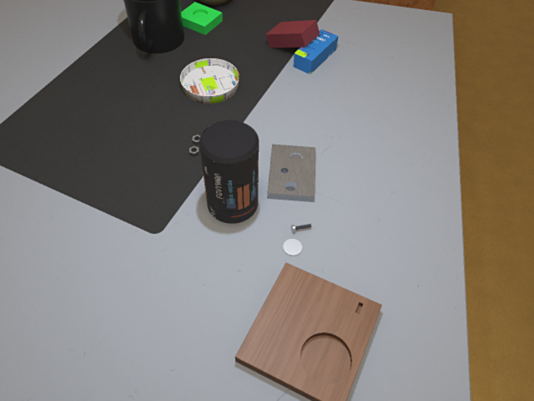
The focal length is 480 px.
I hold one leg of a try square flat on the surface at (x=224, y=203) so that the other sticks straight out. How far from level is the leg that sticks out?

0°

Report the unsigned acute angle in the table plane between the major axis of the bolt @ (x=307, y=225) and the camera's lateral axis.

13°

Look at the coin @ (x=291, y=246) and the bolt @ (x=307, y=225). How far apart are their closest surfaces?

0.8 centimetres

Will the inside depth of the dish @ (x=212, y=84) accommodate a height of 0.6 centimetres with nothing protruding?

Yep

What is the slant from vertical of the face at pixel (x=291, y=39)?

0°

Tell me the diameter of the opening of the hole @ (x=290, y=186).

1.6 centimetres

